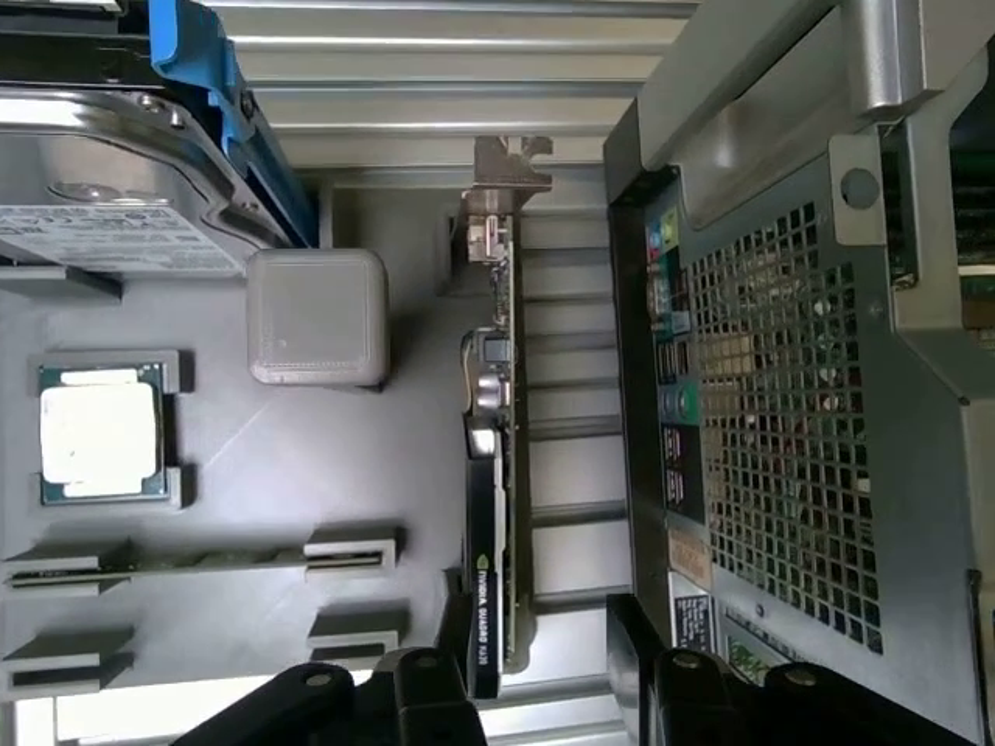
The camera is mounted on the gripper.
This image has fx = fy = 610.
open gripper how much for the grey block?
[1] 29 mm [2] 11 mm [3] 18 mm [4] 7 mm
1
closest to cam between the blue caddy and the CPU?
[1] the blue caddy [2] the CPU
1
Give me the depth of the grey parts tray.
[1] 403 mm [2] 267 mm
2
farther from camera: the gpu or the grey block?
[1] the grey block [2] the gpu
2
